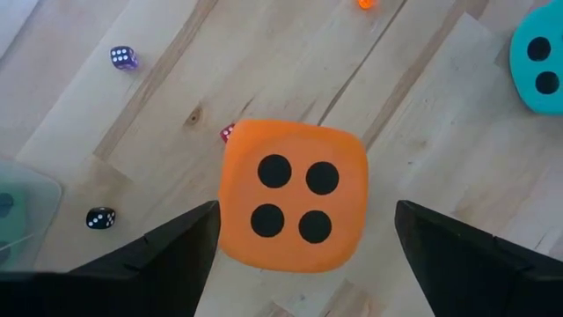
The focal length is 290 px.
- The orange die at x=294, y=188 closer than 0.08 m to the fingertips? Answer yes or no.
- yes
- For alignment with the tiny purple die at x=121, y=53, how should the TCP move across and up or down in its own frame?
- 0.127 m left, 0.059 m up
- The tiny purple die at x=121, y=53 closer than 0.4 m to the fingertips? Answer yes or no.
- yes
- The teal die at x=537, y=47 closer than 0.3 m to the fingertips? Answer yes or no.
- yes
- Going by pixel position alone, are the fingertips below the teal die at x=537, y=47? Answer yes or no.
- yes
